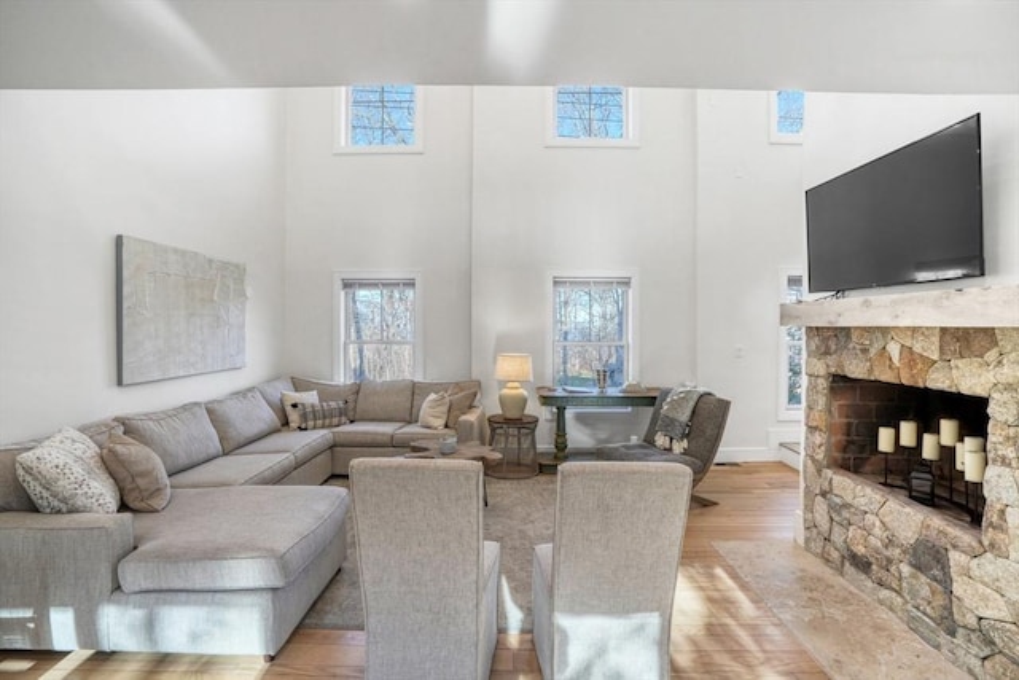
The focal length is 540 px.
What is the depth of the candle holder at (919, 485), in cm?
263.5
